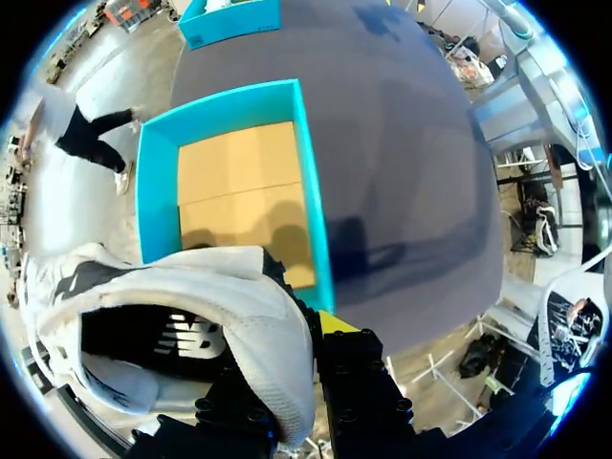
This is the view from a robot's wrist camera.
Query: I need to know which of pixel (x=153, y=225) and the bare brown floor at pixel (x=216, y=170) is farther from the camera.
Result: the bare brown floor at pixel (x=216, y=170)
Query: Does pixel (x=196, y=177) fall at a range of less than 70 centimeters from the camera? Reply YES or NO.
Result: YES
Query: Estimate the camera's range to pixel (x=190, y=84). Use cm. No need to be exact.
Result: 38 centimeters
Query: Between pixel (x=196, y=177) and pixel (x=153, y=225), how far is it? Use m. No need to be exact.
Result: 0.15 meters
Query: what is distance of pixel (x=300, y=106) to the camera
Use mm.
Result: 257 millimeters
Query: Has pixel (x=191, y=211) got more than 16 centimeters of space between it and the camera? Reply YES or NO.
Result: YES
